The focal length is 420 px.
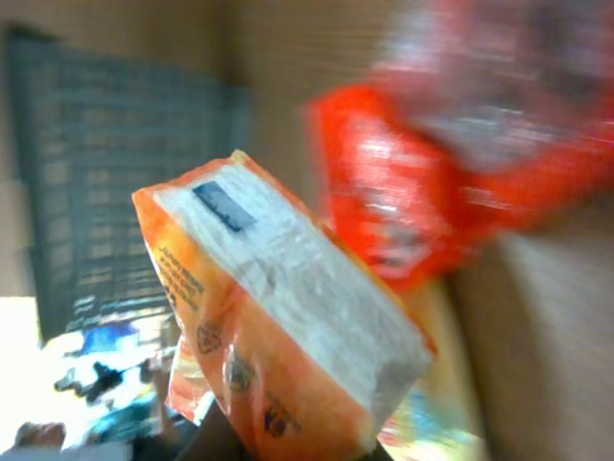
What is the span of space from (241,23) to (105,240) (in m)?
0.320

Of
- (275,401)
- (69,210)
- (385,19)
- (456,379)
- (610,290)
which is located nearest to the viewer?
(275,401)

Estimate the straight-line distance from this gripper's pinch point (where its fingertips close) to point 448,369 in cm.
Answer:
12.2

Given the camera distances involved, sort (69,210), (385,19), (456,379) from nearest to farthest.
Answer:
(456,379) → (385,19) → (69,210)

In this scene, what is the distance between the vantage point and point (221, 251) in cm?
6.9

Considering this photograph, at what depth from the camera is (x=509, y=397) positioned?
6.56 inches

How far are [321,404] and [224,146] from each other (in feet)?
1.703

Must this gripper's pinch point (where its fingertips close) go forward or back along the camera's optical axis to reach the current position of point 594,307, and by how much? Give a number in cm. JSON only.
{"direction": "forward", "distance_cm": 4.2}

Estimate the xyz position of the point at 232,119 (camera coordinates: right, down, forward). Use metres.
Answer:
(-0.099, -0.145, 0.539)

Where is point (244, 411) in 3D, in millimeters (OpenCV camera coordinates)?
(-10, 30, 67)

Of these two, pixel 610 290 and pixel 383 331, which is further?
pixel 610 290

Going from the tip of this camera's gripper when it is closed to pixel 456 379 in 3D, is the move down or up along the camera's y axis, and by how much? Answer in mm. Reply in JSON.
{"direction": "down", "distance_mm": 32}

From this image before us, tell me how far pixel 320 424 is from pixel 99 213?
52.4cm

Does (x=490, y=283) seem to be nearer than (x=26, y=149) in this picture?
Yes

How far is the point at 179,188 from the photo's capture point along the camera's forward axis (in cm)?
7.7

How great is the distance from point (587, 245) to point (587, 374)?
42mm

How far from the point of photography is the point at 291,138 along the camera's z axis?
0.362 m

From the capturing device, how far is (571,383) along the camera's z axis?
0.144 meters

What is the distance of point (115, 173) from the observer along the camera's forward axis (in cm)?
50.4

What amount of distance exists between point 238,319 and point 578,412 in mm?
135

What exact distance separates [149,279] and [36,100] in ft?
0.845

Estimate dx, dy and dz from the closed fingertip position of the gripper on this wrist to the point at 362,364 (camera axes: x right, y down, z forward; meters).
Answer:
(0.014, -0.014, -0.031)

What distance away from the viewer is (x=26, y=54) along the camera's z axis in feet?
1.419

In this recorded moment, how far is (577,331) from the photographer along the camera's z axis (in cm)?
14.2

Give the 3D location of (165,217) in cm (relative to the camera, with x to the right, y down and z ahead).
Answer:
(-2.5, -0.2, 7.3)

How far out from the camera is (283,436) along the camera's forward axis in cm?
6.2

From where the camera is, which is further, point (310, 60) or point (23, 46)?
point (23, 46)
